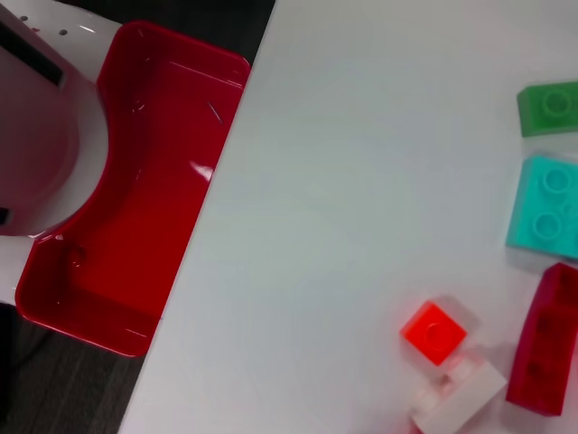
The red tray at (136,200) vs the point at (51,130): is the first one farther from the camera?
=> yes
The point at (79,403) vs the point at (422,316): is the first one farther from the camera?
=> yes
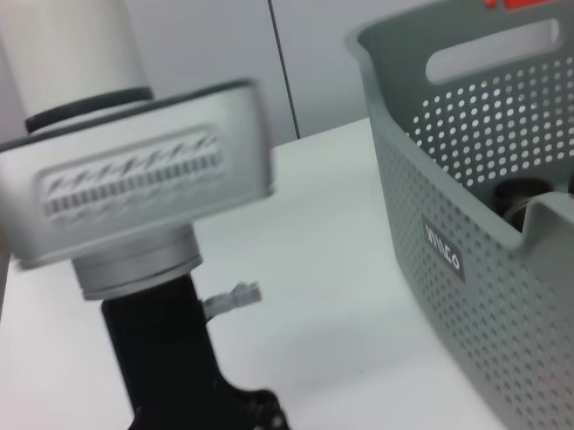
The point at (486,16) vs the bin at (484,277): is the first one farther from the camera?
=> yes
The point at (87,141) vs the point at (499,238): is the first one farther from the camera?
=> no
